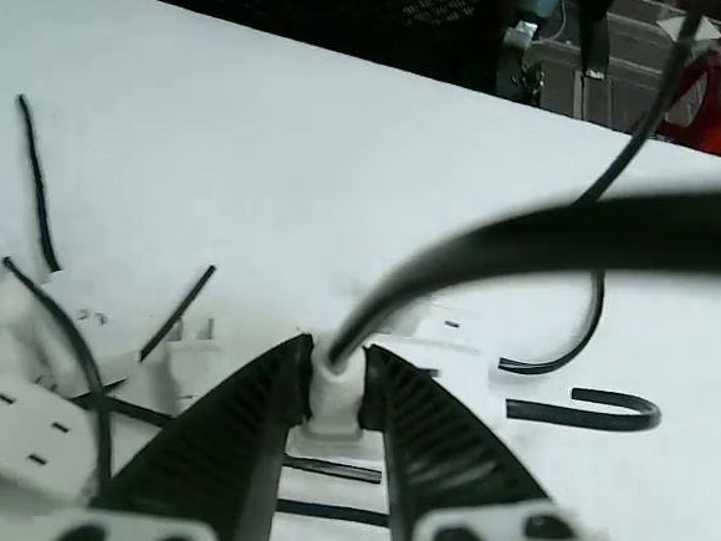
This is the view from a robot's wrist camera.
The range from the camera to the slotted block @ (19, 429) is 0.20 meters.
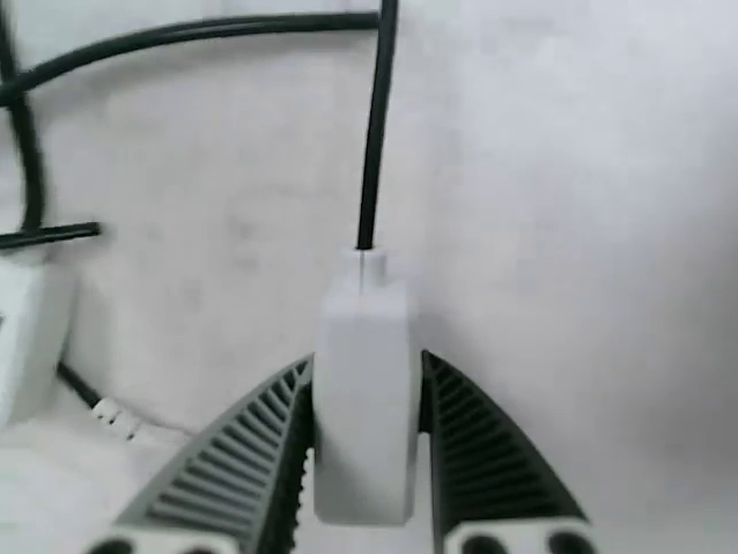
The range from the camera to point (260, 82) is 0.13 meters.
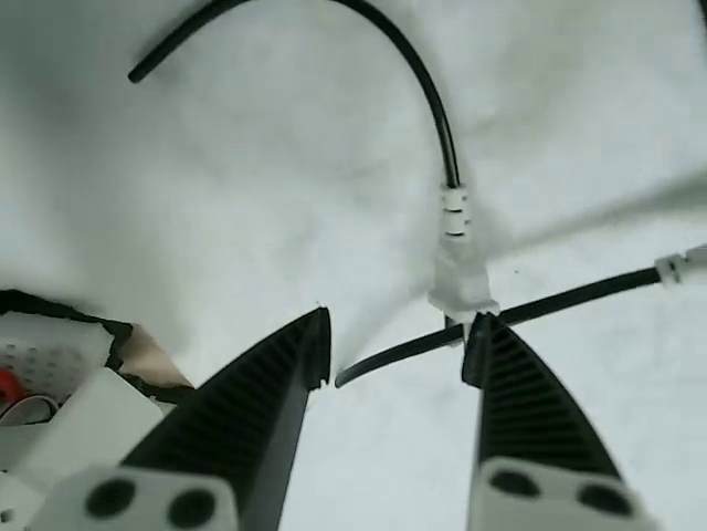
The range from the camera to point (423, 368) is 0.19 meters.
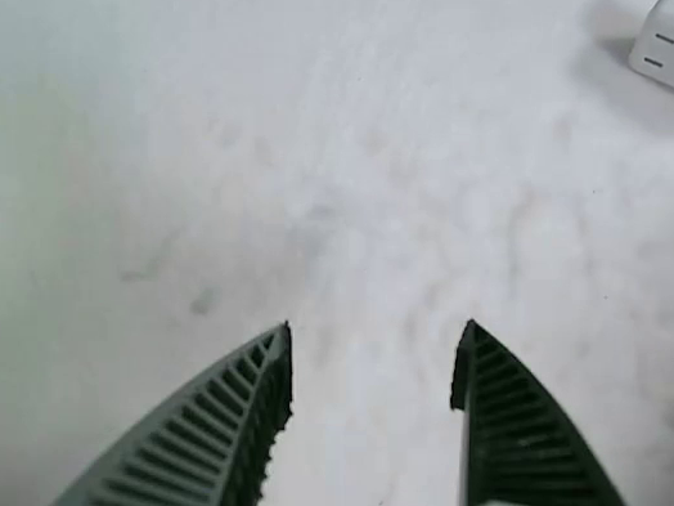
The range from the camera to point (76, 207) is 0.21 meters.
